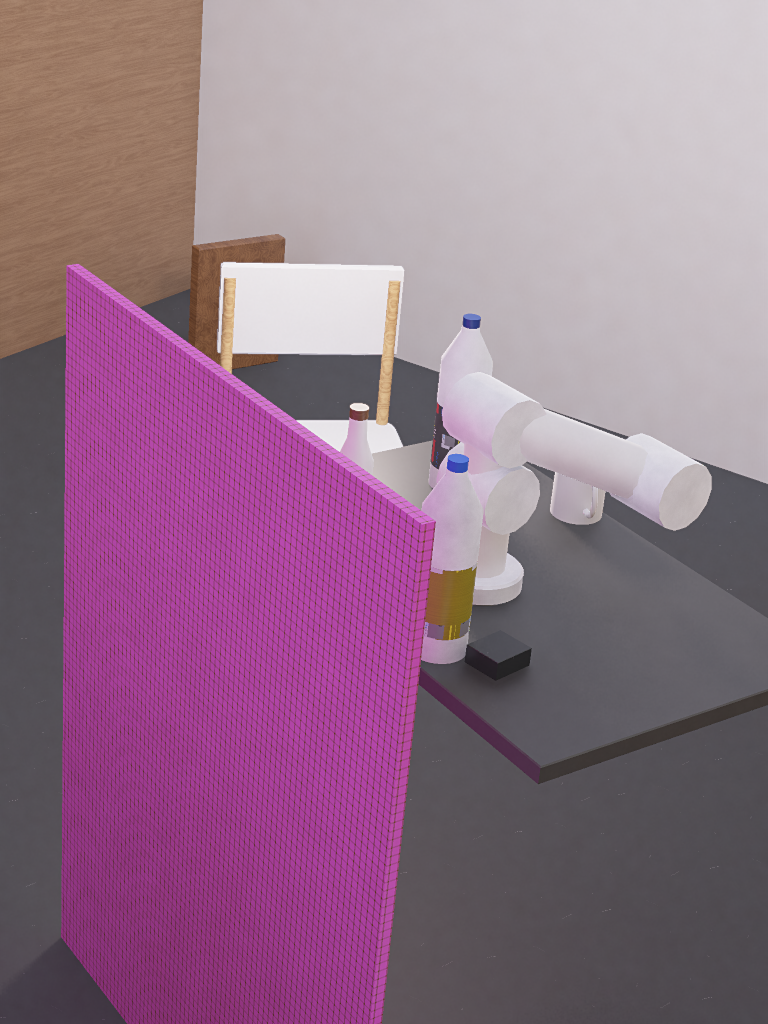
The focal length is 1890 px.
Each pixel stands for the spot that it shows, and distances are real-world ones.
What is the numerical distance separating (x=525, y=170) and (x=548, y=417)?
2916 mm

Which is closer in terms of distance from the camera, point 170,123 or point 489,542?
point 489,542

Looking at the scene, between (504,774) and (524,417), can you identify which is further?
(504,774)

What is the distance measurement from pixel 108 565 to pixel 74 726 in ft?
1.262

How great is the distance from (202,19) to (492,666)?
3.912m

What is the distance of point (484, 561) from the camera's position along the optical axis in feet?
9.539

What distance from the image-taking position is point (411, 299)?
5.992 meters

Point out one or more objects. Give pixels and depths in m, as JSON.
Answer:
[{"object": "bottle", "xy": [452, 563], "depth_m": 2.675}]

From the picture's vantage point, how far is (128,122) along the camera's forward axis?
596.4 centimetres

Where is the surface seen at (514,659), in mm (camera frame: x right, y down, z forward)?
(189, 213, 2731)

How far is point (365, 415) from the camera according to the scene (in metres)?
2.973

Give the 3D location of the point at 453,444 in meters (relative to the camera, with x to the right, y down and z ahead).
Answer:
(0.118, -0.115, 3.211)

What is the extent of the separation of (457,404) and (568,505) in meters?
0.434

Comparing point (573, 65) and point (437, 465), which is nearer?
point (437, 465)

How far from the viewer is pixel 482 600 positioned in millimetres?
2904

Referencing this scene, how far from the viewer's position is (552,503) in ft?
10.538

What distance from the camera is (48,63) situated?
5584 millimetres

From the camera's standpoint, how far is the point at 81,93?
5.743 m
